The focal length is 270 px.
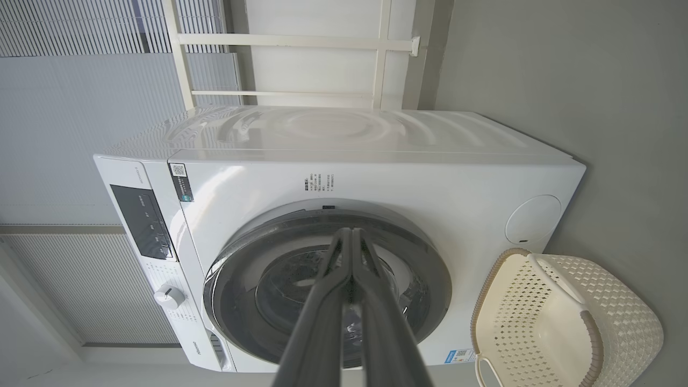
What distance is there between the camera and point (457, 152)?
42.9 centimetres

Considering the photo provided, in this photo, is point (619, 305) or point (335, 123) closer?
point (619, 305)

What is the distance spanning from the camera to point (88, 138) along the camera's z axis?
3.284ft

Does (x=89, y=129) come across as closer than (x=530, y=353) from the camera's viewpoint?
No

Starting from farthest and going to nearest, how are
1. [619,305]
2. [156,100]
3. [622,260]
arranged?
[156,100] > [622,260] > [619,305]

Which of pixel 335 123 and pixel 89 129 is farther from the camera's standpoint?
pixel 89 129

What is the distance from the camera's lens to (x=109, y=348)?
5.503ft

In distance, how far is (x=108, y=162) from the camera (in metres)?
0.39

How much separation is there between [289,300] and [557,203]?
548mm

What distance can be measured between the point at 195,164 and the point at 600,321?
550 mm

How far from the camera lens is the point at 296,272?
519mm

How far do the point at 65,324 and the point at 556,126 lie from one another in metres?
2.58

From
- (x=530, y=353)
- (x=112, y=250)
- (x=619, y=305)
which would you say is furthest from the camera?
(x=112, y=250)

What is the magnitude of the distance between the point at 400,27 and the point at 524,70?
0.57 meters

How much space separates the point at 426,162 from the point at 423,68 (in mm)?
746

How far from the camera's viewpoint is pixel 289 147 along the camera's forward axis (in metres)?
0.42

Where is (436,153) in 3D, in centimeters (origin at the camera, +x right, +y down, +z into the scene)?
(15.1, -6.8, 42.5)

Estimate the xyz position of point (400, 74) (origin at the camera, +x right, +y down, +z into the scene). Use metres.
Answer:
(0.233, -0.500, 1.069)

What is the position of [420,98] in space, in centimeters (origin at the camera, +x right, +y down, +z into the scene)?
(30.5, -39.0, 103.8)

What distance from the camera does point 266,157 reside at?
0.39 metres

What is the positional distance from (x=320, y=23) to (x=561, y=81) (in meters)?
0.79

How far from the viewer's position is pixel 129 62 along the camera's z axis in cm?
88.2

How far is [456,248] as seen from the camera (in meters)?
0.49
